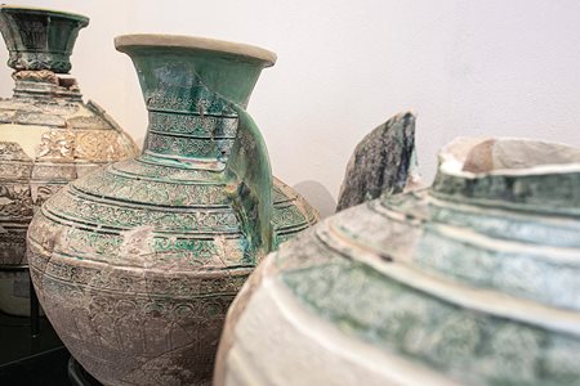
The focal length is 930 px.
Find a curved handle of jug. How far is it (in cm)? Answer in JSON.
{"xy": [253, 183], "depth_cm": 152.0}
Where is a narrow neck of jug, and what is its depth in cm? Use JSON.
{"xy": [193, 94], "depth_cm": 161.9}
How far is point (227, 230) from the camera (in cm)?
154.4
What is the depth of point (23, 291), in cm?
215.5
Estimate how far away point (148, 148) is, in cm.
168.8
